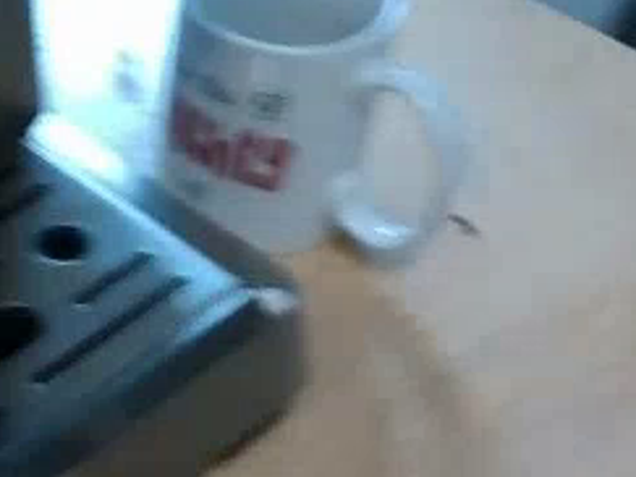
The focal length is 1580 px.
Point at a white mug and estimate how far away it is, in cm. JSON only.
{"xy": [291, 22], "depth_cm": 60.7}
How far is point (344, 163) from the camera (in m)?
0.576
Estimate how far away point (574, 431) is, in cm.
54.4
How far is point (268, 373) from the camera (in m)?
0.504
